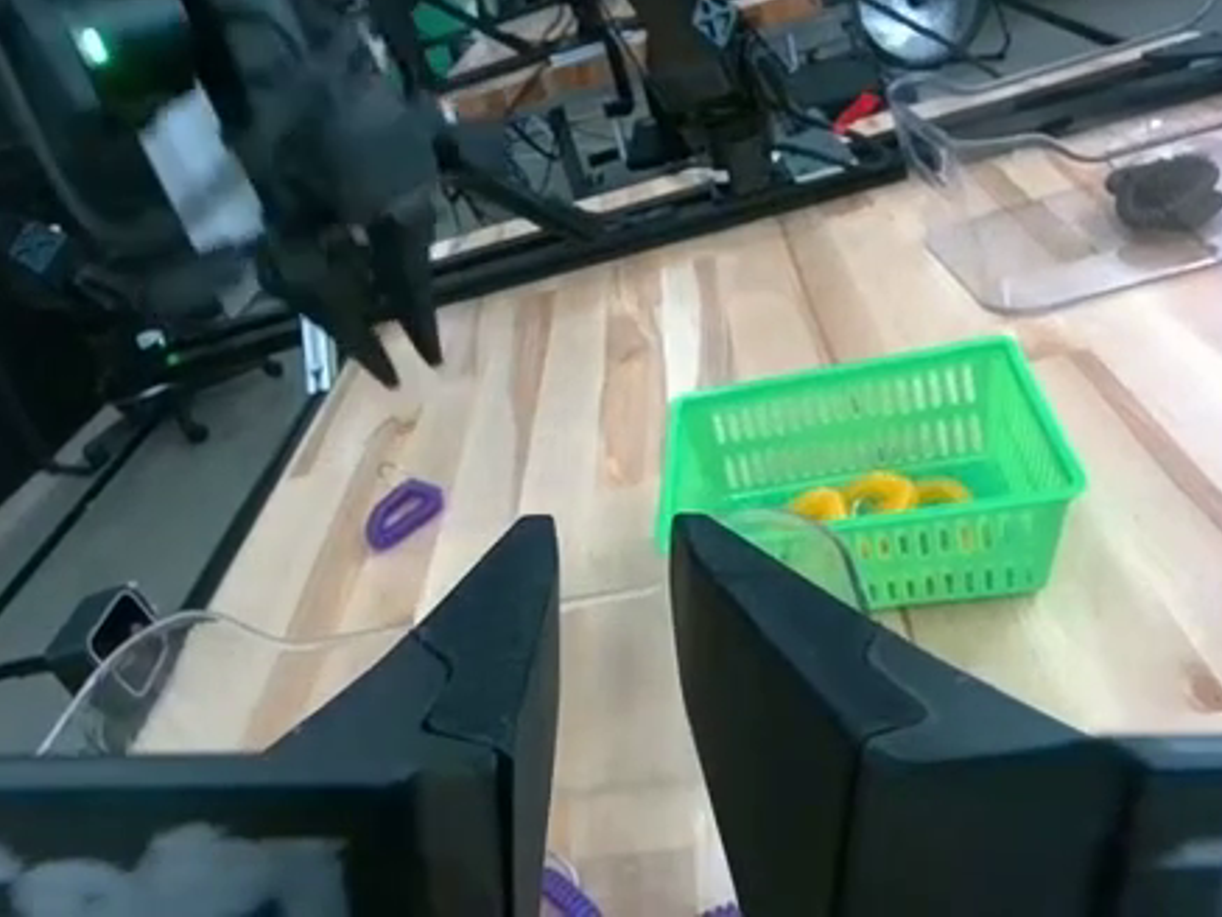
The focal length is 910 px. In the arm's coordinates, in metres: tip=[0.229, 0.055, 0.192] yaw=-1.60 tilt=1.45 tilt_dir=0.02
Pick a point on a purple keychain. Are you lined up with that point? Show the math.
Purple keychain: pixel (409, 507)
Where the gripper would land if lowered vertically: below the picture
Error right in the picture ≈ -0.169 m
Error up in the picture ≈ 0.361 m
Picture right, in the arm's axes = (cos(yaw), sin(yaw)) = (cos(-1.60), sin(-1.60)) = (-0.029, -1.000)
Picture up, in the arm's axes = (-sin(yaw), cos(yaw)) = (1.000, -0.029)
Move = error right × picture right + error up × picture up = -0.169 × (-0.029, -1.000) + 0.361 × (1.000, -0.029) = (0.366, 0.159) m
Target = tip + move = (0.229, 0.055) + (0.366, 0.159) = (0.595, 0.214) m
Distance to move = √(0.366² + 0.159²) = 0.399 m
Lined up (within 0.02 m)? 0.399 ≥ 0.02, so no
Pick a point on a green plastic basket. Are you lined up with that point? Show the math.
Green plastic basket: pixel (935, 412)
Where the gripper would land if lowered vertically: below the picture
Error right in the picture ≈ 0.111 m
Error up in the picture ≈ 0.275 m
Picture right, in the arm's axes = (cos(yaw), sin(yaw)) = (cos(-1.60), sin(-1.60)) = (-0.029, -1.000)
Picture up, in the arm's axes = (-sin(yaw), cos(yaw)) = (1.000, -0.029)
Move = error right × picture right + error up × picture up = 0.111 × (-0.029, -1.000) + 0.275 × (1.000, -0.029) = (0.272, -0.119) m
Target = tip + move = (0.229, 0.055) + (0.272, -0.119) = (0.501, -0.064) m
Distance to move = √(0.272² + (-0.119)²) = 0.297 m
Lined up (within 0.02 m)? 0.297 ≥ 0.02, so no
